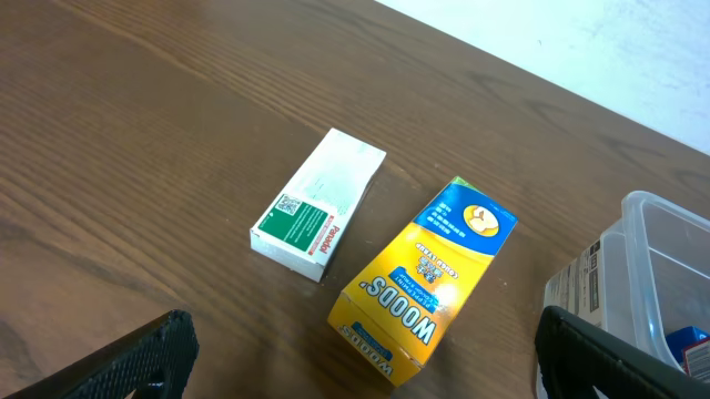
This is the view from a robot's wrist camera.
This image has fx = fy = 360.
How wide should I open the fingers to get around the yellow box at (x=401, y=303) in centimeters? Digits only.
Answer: 5.4
